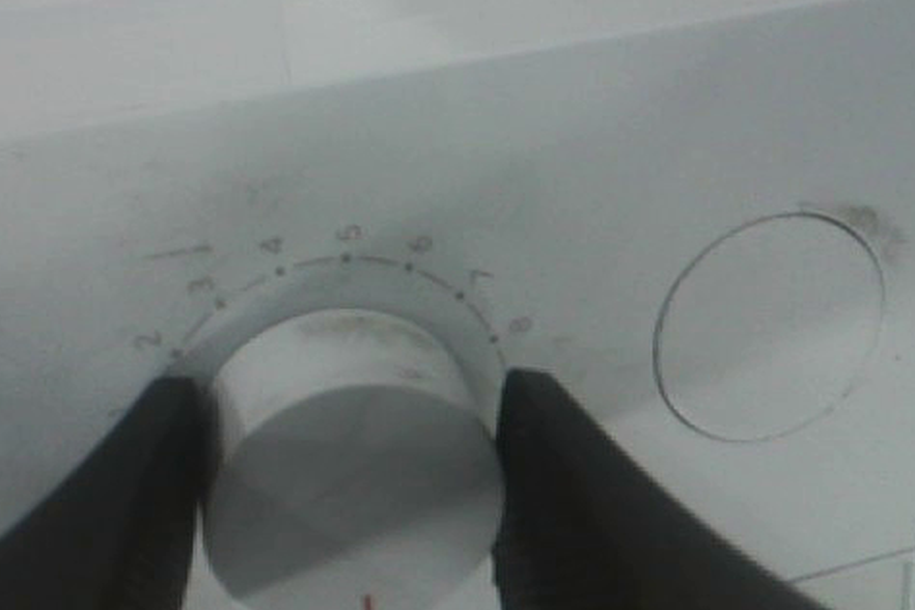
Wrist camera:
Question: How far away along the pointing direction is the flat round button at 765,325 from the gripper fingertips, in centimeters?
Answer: That'd be 1.8 centimeters.

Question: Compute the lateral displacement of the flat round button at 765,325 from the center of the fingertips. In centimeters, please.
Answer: Just about 6.0 centimeters right.

